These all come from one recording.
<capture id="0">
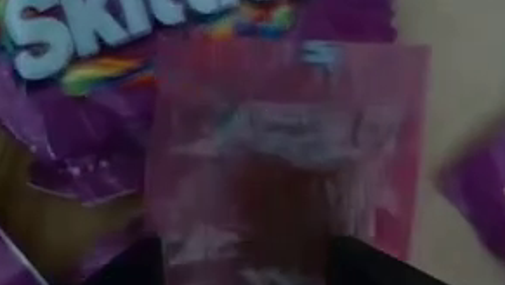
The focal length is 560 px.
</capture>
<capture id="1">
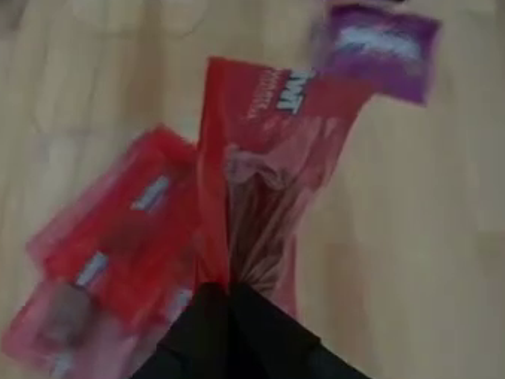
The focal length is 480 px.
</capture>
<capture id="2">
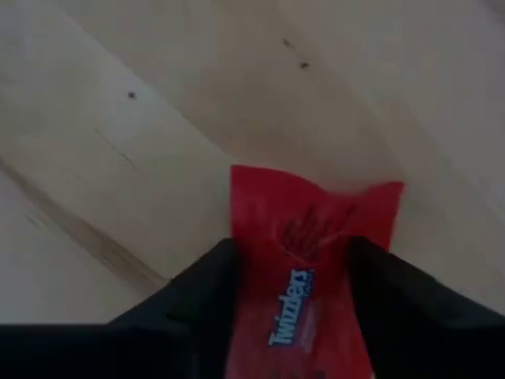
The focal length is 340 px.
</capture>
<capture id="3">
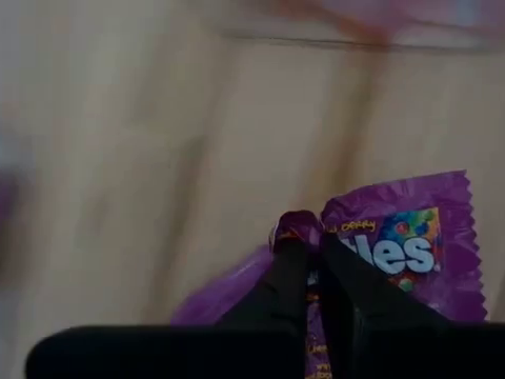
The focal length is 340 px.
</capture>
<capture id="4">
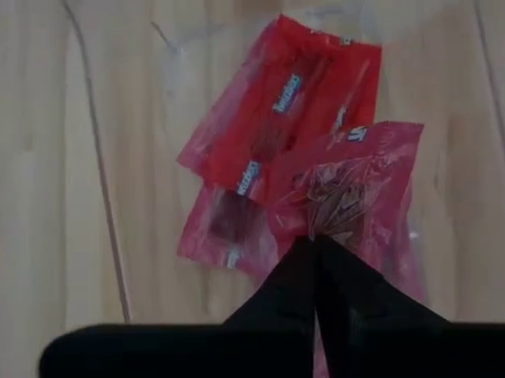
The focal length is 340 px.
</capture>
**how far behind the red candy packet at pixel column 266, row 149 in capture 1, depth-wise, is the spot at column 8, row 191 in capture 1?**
Around 161 millimetres deeper.

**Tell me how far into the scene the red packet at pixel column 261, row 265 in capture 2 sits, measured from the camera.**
Its depth is about 99 millimetres.

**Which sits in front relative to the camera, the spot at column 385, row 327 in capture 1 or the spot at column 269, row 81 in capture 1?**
Looks like the spot at column 269, row 81 in capture 1.

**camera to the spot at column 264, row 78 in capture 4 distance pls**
I'd say 204 millimetres.

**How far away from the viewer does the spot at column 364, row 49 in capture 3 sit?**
I'd say 137 millimetres.

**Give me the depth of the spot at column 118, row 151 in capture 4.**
That's 226 millimetres.

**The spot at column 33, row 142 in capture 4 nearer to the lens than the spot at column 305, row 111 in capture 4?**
no

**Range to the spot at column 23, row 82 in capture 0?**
About 90 millimetres.

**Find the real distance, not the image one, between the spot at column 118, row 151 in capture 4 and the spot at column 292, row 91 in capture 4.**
Somewhere around 118 millimetres.

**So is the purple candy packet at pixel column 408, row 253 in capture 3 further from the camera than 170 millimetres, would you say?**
no

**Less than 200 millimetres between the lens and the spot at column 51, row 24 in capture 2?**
yes

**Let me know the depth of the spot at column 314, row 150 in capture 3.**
142 millimetres from the camera.

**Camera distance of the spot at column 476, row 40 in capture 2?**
Close to 95 millimetres.

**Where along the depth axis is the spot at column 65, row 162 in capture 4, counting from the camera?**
Roughly 228 millimetres.

